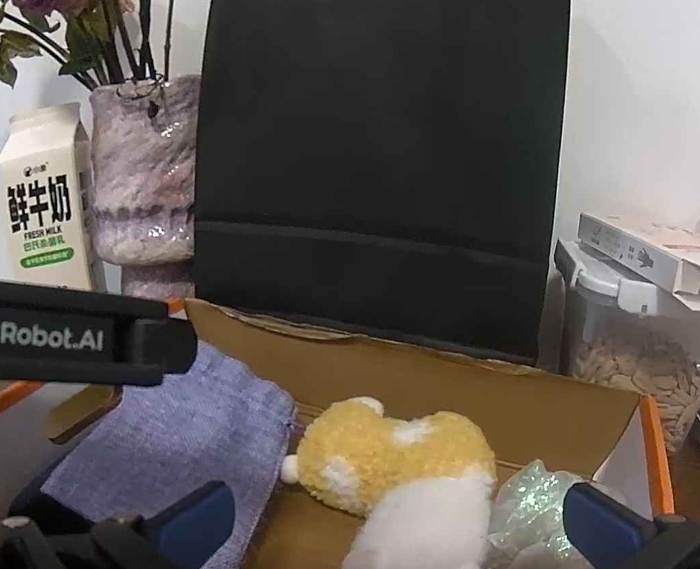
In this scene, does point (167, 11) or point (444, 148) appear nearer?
point (444, 148)

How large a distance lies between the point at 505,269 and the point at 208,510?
0.755 feet

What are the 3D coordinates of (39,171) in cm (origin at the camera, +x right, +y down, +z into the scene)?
(-25.4, -10.2, 35.2)

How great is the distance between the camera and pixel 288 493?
0.265 metres

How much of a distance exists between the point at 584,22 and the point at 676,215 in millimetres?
174

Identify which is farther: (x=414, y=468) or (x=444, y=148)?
(x=444, y=148)

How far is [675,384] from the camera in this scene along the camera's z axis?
10.64 inches

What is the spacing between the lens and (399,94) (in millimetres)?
293

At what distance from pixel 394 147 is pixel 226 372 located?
16.9 centimetres

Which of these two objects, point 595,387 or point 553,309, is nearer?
point 595,387

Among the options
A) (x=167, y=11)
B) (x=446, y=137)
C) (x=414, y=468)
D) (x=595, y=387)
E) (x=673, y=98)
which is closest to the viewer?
(x=414, y=468)

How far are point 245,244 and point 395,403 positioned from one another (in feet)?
0.508

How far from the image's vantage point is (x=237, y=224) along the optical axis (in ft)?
1.173

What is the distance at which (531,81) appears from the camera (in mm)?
252

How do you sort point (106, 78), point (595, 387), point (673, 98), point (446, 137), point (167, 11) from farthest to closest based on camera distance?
point (167, 11)
point (106, 78)
point (673, 98)
point (446, 137)
point (595, 387)

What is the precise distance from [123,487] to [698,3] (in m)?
0.506

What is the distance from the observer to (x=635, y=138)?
0.346 m

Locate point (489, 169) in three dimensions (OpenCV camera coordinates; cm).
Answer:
(7.9, -6.8, 27.9)

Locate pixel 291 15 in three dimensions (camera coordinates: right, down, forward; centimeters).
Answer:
(-4.3, -18.4, 30.7)

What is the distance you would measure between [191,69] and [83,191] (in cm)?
16.8

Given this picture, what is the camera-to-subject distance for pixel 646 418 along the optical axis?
0.720 feet

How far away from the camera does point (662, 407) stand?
0.276m

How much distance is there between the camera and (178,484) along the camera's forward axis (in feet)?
0.691
